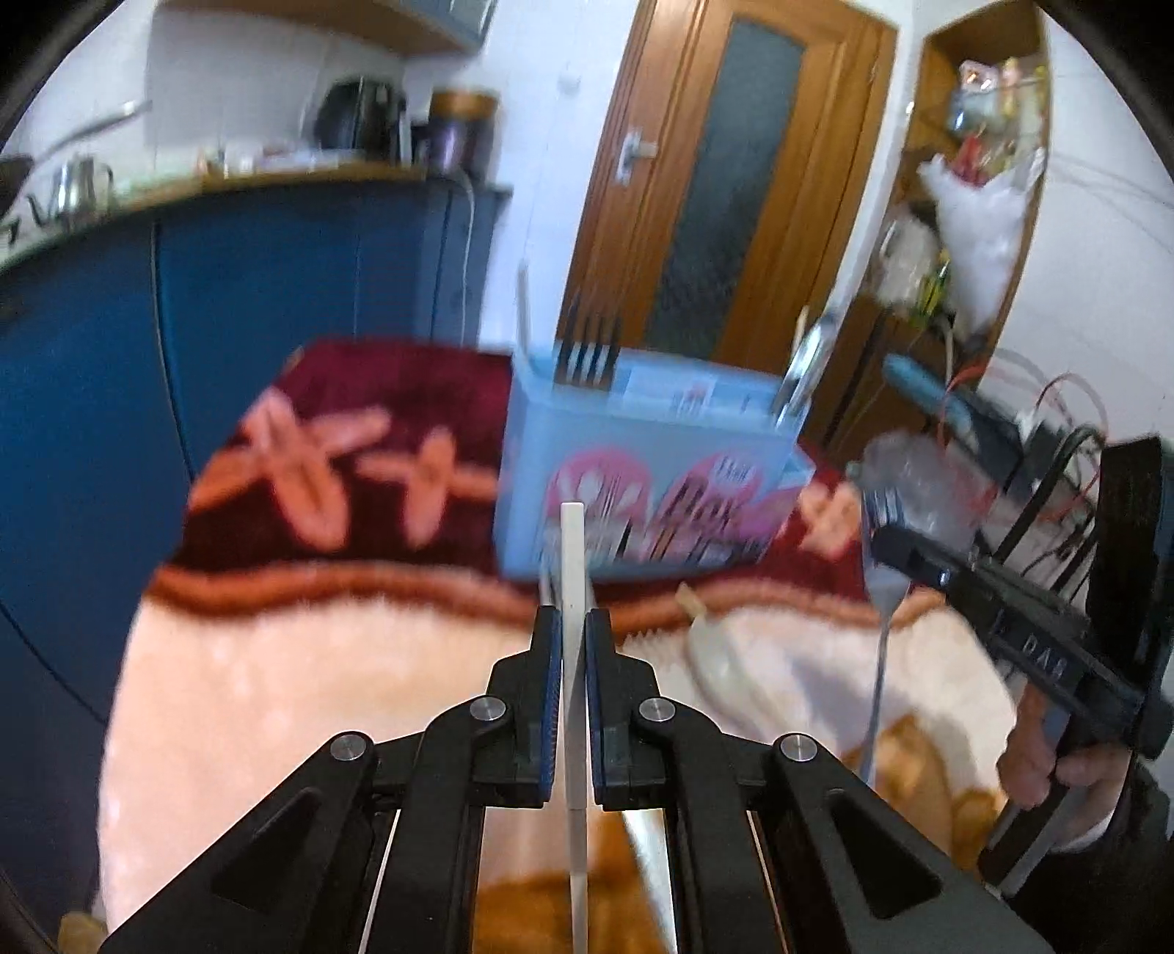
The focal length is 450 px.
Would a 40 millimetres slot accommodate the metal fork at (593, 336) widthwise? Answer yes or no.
Yes.
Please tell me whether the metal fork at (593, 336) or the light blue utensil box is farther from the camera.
The light blue utensil box.
